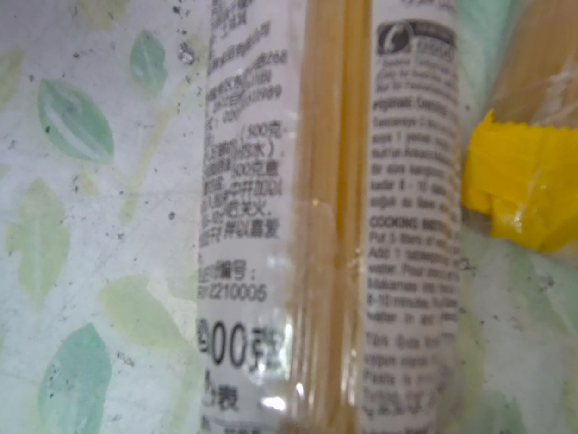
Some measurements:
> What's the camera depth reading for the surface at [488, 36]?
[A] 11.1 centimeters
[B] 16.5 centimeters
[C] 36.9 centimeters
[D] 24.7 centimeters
A
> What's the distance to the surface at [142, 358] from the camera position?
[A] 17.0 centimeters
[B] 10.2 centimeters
B
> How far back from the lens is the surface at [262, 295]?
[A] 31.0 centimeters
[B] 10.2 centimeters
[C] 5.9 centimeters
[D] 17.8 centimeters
C
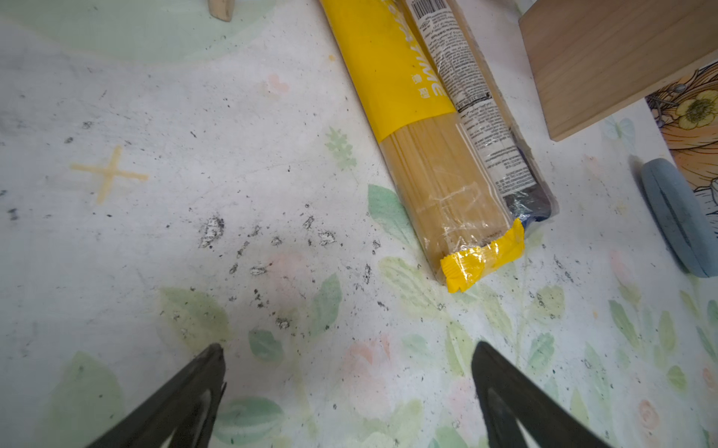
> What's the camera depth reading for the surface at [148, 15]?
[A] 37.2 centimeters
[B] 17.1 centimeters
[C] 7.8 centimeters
B
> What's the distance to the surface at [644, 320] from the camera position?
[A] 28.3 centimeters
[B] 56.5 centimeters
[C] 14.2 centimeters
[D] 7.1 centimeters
A
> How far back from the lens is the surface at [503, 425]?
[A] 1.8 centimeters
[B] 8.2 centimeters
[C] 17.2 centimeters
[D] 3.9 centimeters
B
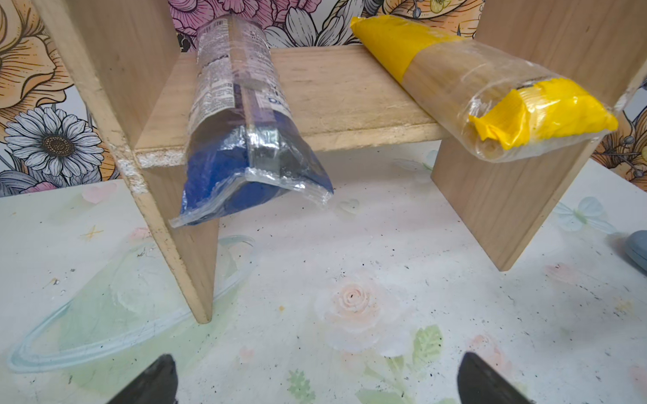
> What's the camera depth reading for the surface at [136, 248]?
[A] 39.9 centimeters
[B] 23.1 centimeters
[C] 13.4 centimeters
A
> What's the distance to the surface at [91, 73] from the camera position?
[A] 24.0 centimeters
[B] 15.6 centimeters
B
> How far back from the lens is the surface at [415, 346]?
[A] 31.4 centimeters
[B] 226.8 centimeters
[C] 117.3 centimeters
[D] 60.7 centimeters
A
